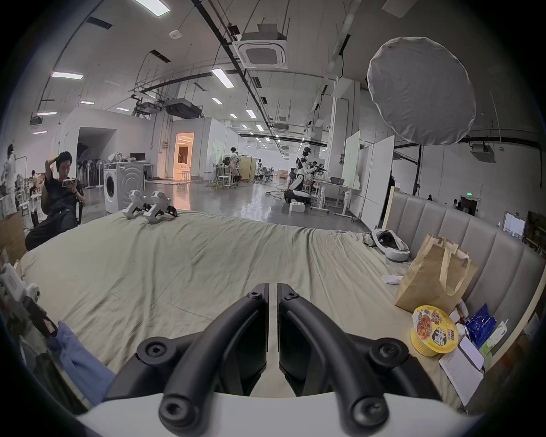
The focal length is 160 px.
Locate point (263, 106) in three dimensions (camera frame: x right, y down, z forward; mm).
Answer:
(-448, -5285, 6459)

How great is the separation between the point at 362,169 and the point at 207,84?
6790mm

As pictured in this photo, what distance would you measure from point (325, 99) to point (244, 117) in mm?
3848

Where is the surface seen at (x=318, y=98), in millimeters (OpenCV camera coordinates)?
(1877, -4940, 5251)

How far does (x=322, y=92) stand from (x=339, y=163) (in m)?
3.087

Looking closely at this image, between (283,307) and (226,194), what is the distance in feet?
16.004

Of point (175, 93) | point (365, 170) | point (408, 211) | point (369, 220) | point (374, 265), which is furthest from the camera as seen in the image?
point (175, 93)

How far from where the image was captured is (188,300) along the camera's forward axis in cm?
35.0

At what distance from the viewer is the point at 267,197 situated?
481.5 centimetres

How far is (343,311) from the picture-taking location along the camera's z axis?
380 mm

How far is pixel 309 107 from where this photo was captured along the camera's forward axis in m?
6.106

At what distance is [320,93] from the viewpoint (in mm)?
4964

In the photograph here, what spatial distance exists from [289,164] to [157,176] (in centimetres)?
595.8

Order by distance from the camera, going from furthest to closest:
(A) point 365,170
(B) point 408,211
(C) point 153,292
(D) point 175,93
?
(D) point 175,93 > (A) point 365,170 > (B) point 408,211 > (C) point 153,292

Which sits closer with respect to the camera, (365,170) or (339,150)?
(365,170)

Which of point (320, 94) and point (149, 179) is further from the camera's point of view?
point (149, 179)

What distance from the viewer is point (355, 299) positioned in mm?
428

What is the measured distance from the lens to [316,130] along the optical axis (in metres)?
6.472

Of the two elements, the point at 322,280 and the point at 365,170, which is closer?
the point at 322,280

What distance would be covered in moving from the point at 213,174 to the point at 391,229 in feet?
22.883

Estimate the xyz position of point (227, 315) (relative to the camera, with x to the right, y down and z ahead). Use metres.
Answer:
(-0.022, 0.047, 0.067)

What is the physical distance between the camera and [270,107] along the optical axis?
21.590 feet

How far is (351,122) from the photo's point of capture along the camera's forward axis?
16.190 feet
